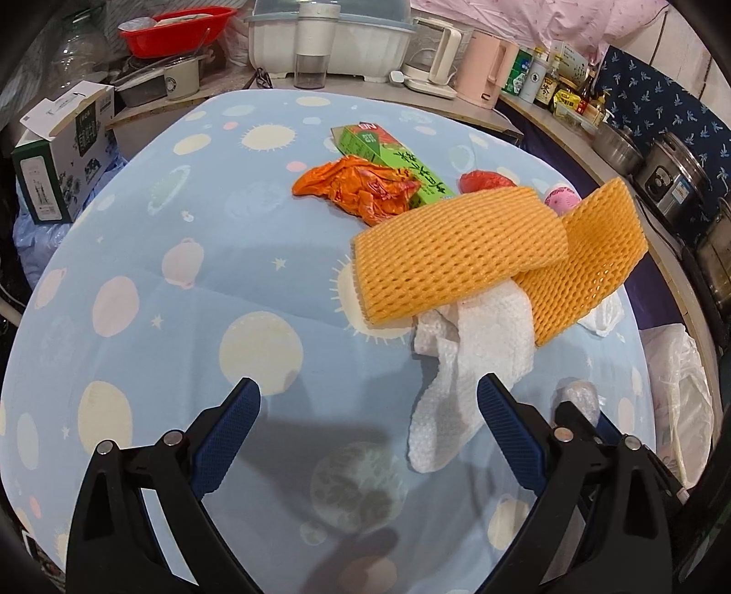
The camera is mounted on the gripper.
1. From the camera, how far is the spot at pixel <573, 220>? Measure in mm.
142 millimetres
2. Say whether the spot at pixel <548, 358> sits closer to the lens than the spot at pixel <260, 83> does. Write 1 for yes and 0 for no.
1
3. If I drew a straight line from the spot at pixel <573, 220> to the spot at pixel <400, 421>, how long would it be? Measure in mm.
165 millimetres
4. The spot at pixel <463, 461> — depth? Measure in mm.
134 millimetres
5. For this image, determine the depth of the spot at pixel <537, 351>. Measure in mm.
183 millimetres
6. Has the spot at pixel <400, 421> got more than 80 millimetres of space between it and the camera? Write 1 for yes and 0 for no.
1
